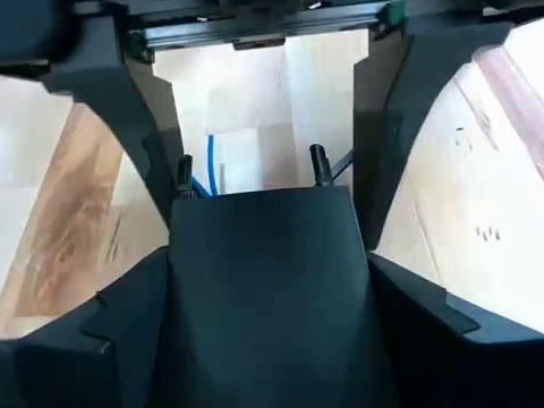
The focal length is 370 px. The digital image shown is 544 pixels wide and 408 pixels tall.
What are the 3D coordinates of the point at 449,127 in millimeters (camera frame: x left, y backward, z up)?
(-74, -162, 32)

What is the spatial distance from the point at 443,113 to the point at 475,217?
2.03 inches

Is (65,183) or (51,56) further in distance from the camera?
(65,183)

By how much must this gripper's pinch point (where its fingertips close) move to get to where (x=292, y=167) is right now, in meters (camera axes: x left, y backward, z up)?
(-0.008, -0.053, 0.034)

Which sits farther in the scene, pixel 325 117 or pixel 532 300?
pixel 325 117

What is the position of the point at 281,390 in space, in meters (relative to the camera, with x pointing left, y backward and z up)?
(-0.002, -0.081, -0.041)

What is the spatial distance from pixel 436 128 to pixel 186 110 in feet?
0.397

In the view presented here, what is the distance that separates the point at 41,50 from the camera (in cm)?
9.2

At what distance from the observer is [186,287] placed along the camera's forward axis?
9.3 centimetres

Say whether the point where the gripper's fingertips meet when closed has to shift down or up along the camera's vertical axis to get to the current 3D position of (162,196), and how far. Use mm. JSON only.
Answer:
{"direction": "up", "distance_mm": 21}

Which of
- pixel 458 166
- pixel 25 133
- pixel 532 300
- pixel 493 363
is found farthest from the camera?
pixel 25 133

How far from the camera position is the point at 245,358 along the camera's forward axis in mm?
84

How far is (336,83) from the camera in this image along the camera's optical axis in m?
0.187

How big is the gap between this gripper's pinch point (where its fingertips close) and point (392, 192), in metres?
0.047

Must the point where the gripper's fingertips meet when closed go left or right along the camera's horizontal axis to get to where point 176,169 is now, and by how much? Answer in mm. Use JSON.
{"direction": "left", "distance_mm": 37}

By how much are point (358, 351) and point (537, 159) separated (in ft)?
0.374

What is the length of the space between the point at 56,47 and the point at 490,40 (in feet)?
0.388

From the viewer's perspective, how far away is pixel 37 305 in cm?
14.4

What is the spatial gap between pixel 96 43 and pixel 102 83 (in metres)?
0.011

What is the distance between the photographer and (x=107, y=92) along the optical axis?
10.9cm

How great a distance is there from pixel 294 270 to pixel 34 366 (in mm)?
65

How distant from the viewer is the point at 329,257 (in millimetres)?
95

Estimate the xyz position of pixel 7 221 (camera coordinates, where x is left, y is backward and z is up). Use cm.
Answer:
(13.2, -17.1, -0.9)

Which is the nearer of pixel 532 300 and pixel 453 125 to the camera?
pixel 532 300

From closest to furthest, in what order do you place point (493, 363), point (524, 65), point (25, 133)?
point (493, 363) → point (524, 65) → point (25, 133)

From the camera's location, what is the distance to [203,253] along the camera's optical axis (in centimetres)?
9.8

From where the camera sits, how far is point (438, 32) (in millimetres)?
102
